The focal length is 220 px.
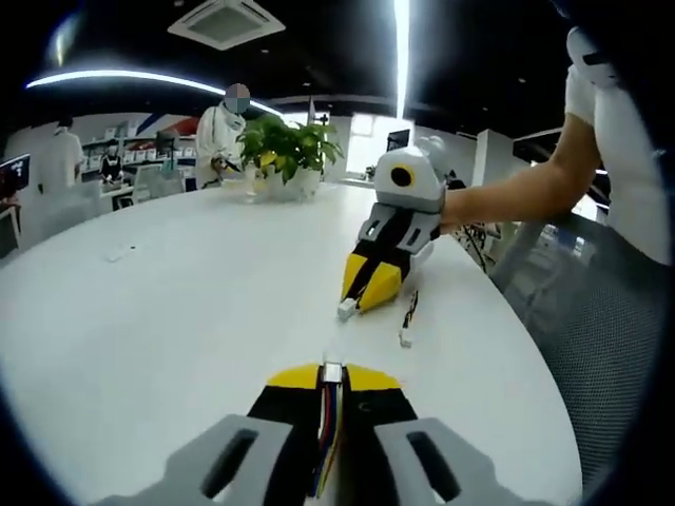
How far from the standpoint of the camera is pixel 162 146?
102.11 inches

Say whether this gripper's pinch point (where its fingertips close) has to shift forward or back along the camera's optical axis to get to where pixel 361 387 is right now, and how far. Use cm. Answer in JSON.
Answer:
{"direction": "back", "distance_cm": 4.2}

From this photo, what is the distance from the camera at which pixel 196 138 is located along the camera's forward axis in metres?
1.175

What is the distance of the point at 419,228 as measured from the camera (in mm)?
222

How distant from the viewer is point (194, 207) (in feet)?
1.938

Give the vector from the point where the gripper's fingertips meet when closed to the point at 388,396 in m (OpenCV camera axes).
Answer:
(0.023, 0.001, -0.051)

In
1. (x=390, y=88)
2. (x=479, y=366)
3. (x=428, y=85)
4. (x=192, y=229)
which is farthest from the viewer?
(x=390, y=88)

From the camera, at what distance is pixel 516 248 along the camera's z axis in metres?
0.286

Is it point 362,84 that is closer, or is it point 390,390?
point 390,390

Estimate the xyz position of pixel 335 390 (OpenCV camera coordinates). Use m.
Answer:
(0.000, 0.071, 0.109)

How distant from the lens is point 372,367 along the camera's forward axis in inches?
5.67

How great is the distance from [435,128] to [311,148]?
5.323 m

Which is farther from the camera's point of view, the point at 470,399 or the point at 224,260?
the point at 224,260

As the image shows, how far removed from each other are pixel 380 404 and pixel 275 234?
366 millimetres

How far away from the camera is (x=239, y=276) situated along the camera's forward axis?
0.787ft

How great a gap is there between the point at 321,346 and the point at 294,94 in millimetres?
5532

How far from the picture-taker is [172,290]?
0.191 metres

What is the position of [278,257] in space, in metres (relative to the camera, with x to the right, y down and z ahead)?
(-0.077, -0.006, 0.300)

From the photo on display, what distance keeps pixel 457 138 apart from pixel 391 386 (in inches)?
232.51

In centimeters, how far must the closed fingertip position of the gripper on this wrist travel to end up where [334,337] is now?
4.8

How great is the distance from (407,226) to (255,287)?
0.185 metres

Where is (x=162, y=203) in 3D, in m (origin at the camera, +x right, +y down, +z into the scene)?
(-0.657, -0.223, 0.642)

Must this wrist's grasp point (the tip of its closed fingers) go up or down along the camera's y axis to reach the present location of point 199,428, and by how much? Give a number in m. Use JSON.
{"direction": "down", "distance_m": 0.041}

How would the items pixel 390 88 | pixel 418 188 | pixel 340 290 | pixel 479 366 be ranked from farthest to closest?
pixel 390 88 > pixel 340 290 > pixel 418 188 > pixel 479 366

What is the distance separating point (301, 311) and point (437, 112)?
212.35 inches

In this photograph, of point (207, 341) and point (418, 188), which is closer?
point (207, 341)

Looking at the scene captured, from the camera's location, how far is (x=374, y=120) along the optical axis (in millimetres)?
4577
